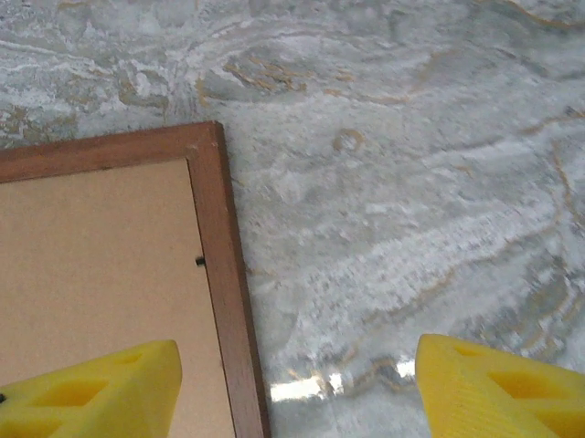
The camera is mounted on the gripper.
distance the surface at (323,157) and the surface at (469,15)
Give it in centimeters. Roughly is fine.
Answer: Approx. 9 cm.
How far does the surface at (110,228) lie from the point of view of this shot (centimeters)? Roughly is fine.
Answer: Approx. 19 cm.
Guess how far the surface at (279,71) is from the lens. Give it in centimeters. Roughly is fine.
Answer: Approx. 17 cm.
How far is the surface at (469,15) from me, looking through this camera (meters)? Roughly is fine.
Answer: Approx. 0.16 m.
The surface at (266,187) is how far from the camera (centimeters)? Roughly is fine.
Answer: Approx. 18 cm.
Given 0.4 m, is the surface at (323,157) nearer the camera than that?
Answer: Yes.
